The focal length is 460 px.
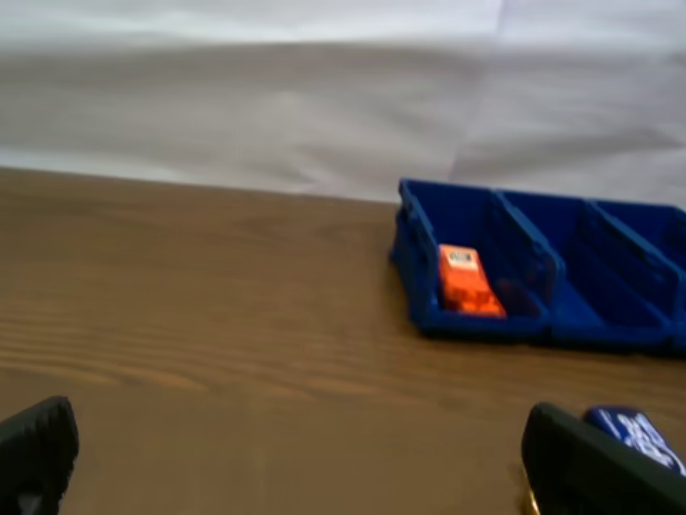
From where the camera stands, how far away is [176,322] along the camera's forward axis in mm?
364

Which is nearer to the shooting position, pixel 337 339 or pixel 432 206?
pixel 337 339

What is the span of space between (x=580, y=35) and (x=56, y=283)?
60.4cm

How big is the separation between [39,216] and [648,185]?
0.757 meters

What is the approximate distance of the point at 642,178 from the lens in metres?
0.652

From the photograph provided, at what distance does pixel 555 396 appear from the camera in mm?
366

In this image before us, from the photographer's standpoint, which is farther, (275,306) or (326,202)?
(326,202)

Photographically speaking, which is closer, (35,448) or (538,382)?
(35,448)

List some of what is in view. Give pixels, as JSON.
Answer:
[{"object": "tray", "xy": [565, 269]}]

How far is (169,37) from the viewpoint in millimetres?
506

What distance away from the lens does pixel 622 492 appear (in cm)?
6.9

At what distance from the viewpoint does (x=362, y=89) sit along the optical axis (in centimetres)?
55.3

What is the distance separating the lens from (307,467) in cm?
27.4

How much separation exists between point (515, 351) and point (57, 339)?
1.198ft

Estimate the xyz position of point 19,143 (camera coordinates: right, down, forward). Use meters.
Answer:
(-0.419, -0.148, 0.554)

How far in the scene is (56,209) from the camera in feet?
1.597

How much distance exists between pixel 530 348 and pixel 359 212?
10.59 inches

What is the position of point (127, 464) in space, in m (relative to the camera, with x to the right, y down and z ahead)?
(-0.124, 0.119, 0.253)
